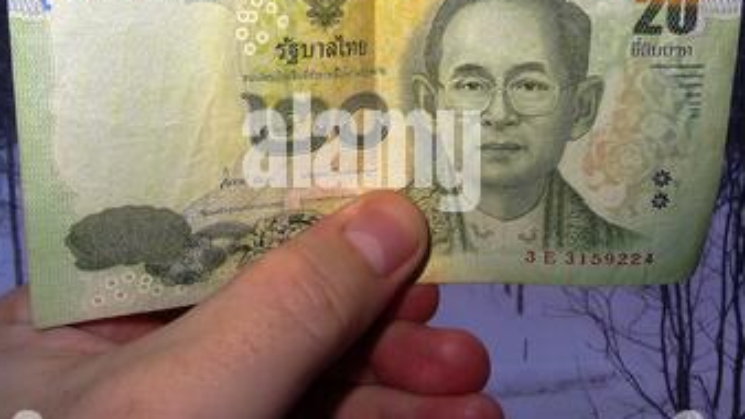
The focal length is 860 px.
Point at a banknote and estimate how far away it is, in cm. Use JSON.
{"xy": [362, 102], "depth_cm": 16.8}
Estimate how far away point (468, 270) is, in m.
0.174
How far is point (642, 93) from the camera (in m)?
0.169
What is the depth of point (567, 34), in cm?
16.8
